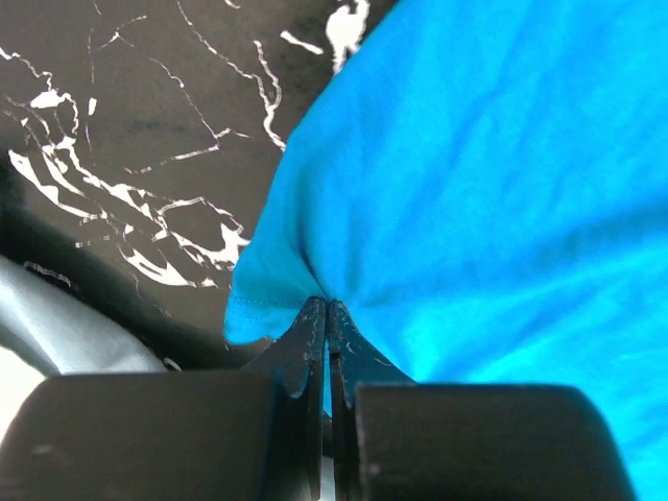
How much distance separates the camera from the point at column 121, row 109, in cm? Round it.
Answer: 13
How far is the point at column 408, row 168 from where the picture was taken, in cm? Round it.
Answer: 12
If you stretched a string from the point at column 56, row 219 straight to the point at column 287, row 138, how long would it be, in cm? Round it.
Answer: 11
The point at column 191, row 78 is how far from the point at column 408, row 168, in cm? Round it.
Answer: 7
